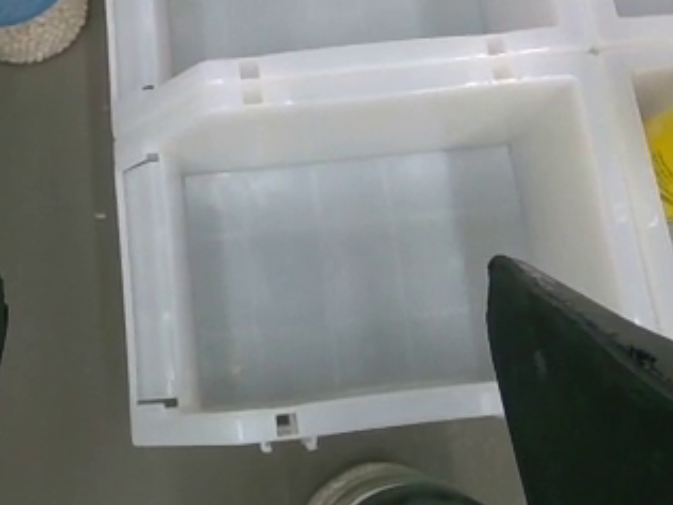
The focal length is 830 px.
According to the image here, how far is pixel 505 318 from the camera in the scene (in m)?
0.144

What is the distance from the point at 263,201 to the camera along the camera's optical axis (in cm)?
35.9

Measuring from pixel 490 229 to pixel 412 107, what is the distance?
0.085 meters

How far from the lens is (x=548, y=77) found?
0.300 meters

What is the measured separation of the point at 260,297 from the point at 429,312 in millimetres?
70

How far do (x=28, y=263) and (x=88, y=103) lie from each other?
0.249 feet

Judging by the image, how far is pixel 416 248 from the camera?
363mm

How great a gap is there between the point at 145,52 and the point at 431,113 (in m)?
0.115

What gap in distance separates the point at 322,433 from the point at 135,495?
4.14 inches

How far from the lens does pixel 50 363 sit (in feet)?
1.113

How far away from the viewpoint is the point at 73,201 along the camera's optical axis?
35.2cm

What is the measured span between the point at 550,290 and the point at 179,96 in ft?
0.652

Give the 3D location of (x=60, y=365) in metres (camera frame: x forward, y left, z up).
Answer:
(0.340, 0.114, -0.047)

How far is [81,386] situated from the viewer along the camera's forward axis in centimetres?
33.9

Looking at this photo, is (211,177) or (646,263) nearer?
(646,263)

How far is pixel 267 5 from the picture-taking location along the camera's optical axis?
0.376m

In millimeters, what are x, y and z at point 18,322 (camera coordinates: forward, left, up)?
(340, 134, -30)

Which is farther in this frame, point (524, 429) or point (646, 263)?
point (646, 263)

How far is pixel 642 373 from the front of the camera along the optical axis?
0.323ft

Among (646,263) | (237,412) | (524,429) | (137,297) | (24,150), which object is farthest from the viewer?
(24,150)

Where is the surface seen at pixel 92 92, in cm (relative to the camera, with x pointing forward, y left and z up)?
(36.2, 11.0, 7.2)

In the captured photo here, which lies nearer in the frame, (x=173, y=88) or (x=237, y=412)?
(x=237, y=412)

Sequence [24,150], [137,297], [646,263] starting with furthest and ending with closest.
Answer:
[24,150] → [137,297] → [646,263]
